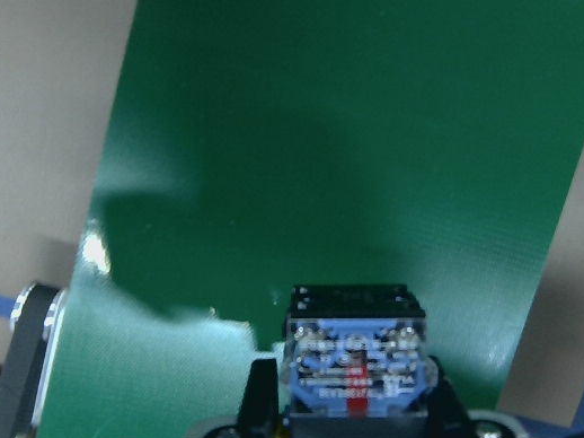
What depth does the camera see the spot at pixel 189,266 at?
The depth is 170 mm.

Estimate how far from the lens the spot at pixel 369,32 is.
Maybe 159 mm.

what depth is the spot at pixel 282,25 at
The depth is 158 mm.

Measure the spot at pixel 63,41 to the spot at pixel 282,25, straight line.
Roughly 118 mm.

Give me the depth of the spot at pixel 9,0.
The spot at pixel 9,0 sits about 221 mm away.

